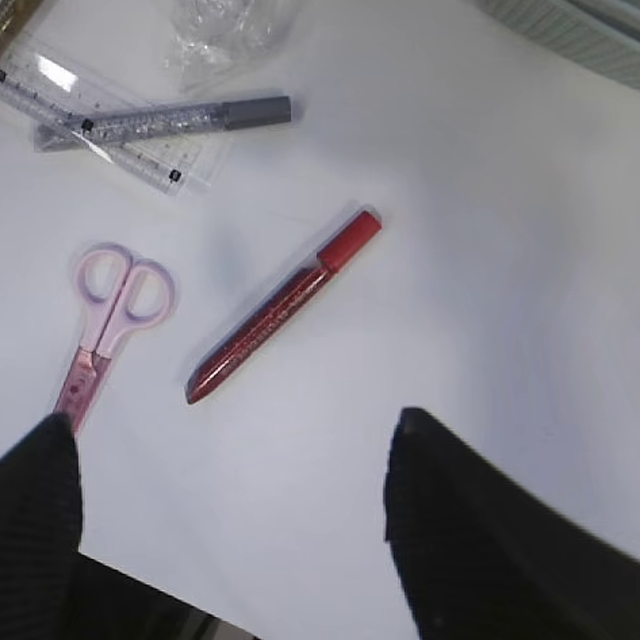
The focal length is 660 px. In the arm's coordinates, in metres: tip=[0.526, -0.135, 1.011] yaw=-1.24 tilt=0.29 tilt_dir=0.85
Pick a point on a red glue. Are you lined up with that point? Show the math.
Red glue: at (279, 307)
Where the gripper would land: (284, 266)
Gap right in the picture ≈ -0.001 m
Gap up in the picture ≈ -0.020 m
Picture right, in the arm's axes = (cos(yaw), sin(yaw)) = (cos(-1.24), sin(-1.24)) = (0.325, -0.946)
Picture up, in the arm's axes = (-sin(yaw), cos(yaw)) = (0.946, 0.325)
Move = gap right * picture right + gap up * picture up = -0.001 * (0.325, -0.946) + (-0.020) * (0.946, 0.325) = (-0.019, -0.006) m
New position = tip + move = (0.526, -0.135) + (-0.019, -0.006) = (0.507, -0.141) m
Length of the move = sqrt((-0.019)^2 + (-0.006)^2) = 0.01992 m
Lined up (within 0.02 m)? 0.01992 < 0.02, so yes
